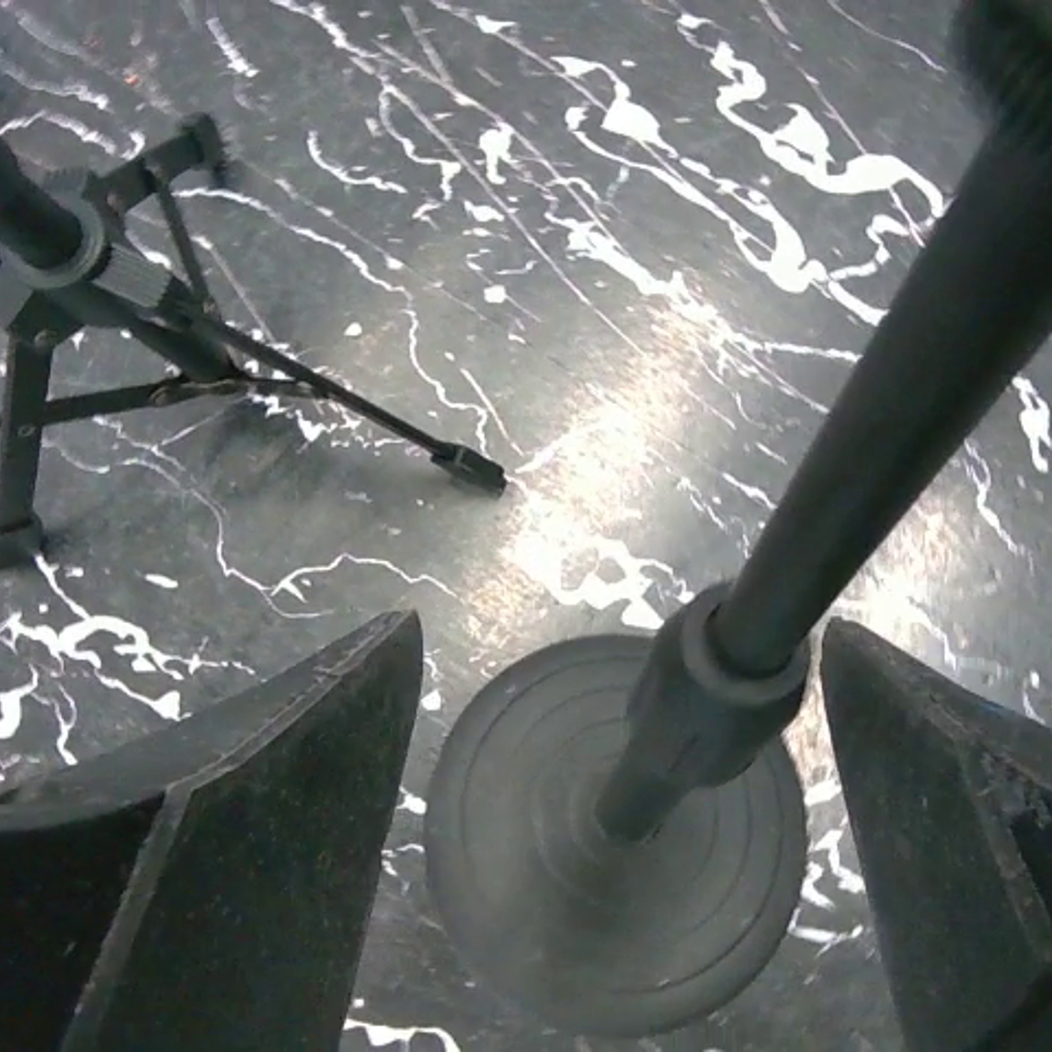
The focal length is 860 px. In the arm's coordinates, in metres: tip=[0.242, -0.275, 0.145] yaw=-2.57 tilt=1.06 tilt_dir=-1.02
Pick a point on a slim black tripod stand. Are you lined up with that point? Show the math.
Slim black tripod stand: at (55, 257)
Where the gripper would land if lowered vertically: (608, 662)
Offset right in the image ~ -0.123 m
Offset up in the image ~ 0.081 m
Image right, in the arm's axes = (cos(yaw), sin(yaw)) = (cos(-2.57), sin(-2.57)) = (-0.841, -0.541)
Image up, in the arm's axes = (-sin(yaw), cos(yaw)) = (0.541, -0.841)
Move = offset right * image right + offset up * image up = -0.123 * (-0.841, -0.541) + 0.081 * (0.541, -0.841) = (0.147, -0.002) m
Goal = tip + move = (0.242, -0.275) + (0.147, -0.002) = (0.389, -0.277) m
Distance to move = sqrt(0.147**2 + (-0.002)**2) = 0.147 m
Lined up (within 0.02 m)? 0.147 >= 0.02, so no
